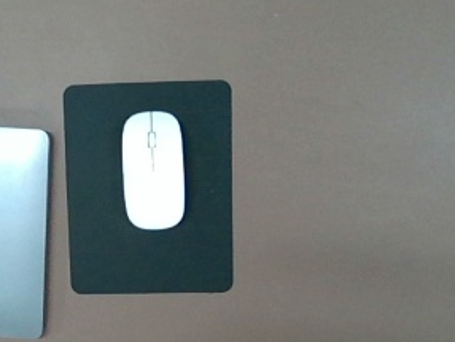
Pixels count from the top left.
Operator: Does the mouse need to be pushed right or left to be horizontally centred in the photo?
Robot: right
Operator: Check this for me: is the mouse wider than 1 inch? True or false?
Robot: True.
